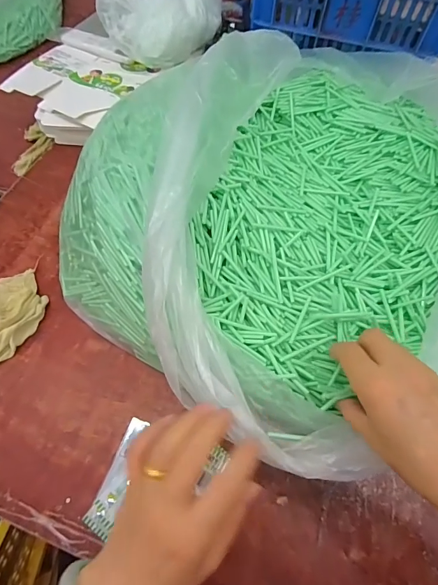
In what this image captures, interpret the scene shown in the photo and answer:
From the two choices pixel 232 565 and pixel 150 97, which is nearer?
pixel 232 565

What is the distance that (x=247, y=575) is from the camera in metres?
0.343

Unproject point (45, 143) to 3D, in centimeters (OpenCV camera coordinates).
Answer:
(-32.2, -27.6, 65.7)

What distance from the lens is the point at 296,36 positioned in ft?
2.113

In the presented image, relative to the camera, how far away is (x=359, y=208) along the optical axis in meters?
0.413

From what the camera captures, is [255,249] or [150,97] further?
[150,97]

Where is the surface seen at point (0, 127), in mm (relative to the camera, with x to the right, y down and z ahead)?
(-432, -326, 698)

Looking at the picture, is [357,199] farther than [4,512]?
Yes

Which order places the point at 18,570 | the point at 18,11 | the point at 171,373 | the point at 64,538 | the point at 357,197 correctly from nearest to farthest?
the point at 171,373 < the point at 64,538 < the point at 357,197 < the point at 18,570 < the point at 18,11

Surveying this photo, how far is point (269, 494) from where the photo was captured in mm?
374

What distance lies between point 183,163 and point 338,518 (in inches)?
15.39

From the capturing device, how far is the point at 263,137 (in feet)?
1.520

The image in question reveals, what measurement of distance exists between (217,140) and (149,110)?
13.0cm

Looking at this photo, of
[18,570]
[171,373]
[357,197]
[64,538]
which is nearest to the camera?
[171,373]

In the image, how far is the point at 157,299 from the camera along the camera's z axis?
0.977 ft

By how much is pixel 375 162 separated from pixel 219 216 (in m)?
0.213

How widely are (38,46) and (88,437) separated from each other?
88.4 cm

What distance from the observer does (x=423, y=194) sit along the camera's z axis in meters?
0.410

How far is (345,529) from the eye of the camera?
36.6 centimetres

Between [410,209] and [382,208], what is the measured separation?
1.11 inches

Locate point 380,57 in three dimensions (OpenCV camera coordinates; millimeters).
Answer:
(228, -332, 504)

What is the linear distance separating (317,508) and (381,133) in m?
0.446

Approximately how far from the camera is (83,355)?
43.3 cm
